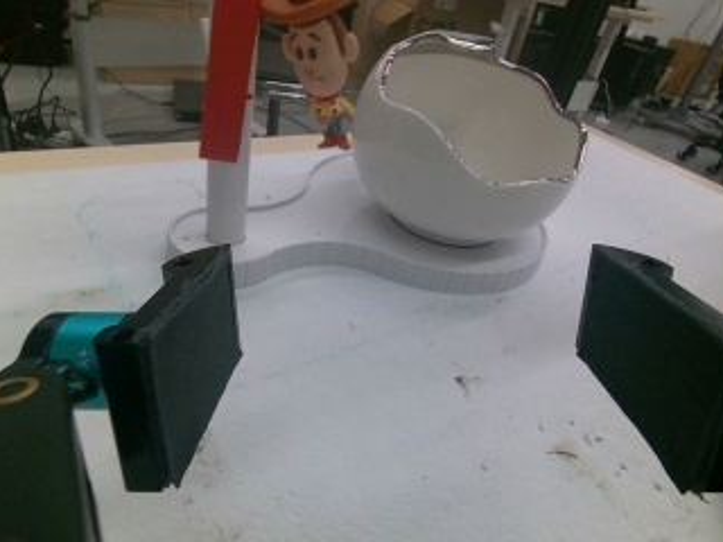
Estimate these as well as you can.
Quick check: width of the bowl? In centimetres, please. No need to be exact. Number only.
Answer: 12
